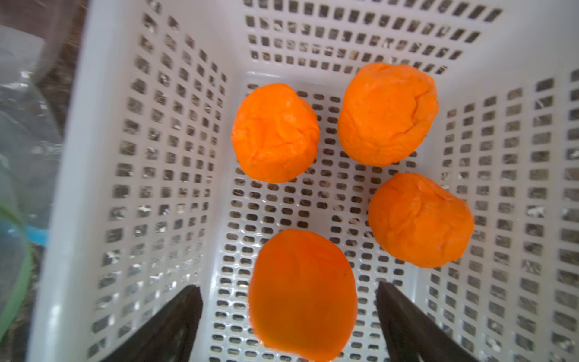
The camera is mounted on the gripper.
point (514, 248) depth (centimeters): 12.8
nearer item, point (168, 81) vs point (425, 337): point (425, 337)
closer: point (385, 49) or point (124, 319): point (124, 319)
point (301, 183) distance from lens (centimeters): 18.8
point (168, 81)–point (124, 319) distance (centimeters): 12.9
point (250, 213) depth (centimeters): 18.6
